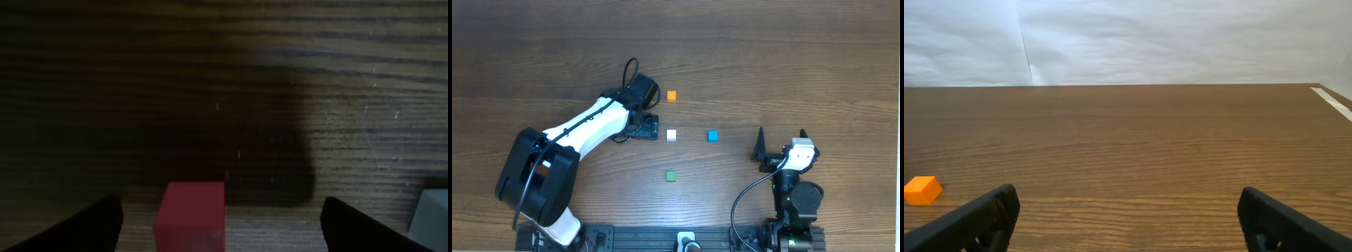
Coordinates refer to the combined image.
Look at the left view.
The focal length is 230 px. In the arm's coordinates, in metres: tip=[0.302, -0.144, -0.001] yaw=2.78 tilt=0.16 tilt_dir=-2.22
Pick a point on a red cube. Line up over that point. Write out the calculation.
Red cube: pixel (190, 213)
Where the gripper would land: (219, 210)
Gap right in the picture ≈ -0.011 m
Gap up in the picture ≈ 0.004 m
Picture right, in the arm's axes = (cos(yaw), sin(yaw)) = (cos(2.78), sin(2.78)) = (-0.935, 0.354)
Picture up, in the arm's axes = (-sin(yaw), cos(yaw)) = (-0.354, -0.935)
Move = gap right × picture right + gap up × picture up = -0.011 × (-0.935, 0.354) + 0.004 × (-0.354, -0.935) = (0.009, -0.008) m
Target = tip + move = (0.302, -0.144) + (0.009, -0.008) = (0.311, -0.152) m
Distance to move = √(0.009² + (-0.008)²) = 0.012 m
Lined up to begin with (within 0.02 m)? 0.012 < 0.02, so yes
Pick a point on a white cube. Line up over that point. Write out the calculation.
White cube: pixel (430, 217)
Where the gripper would land: (219, 210)
Gap right in the picture ≈ 0.093 m
Gap up in the picture ≈ -0.005 m
Picture right, in the arm's axes = (cos(yaw), sin(yaw)) = (cos(2.78), sin(2.78)) = (-0.935, 0.354)
Picture up, in the arm's axes = (-sin(yaw), cos(yaw)) = (-0.354, -0.935)
Move = gap right × picture right + gap up × picture up = 0.093 × (-0.935, 0.354) + (-0.005) × (-0.354, -0.935) = (-0.085, 0.038) m
Target = tip + move = (0.302, -0.144) + (-0.085, 0.038) = (0.217, -0.106) m
Distance to move = √((-0.085)² + 0.038²) = 0.093 m
Lined up to begin with (within 0.02 m)? 0.093 ≥ 0.02, so no
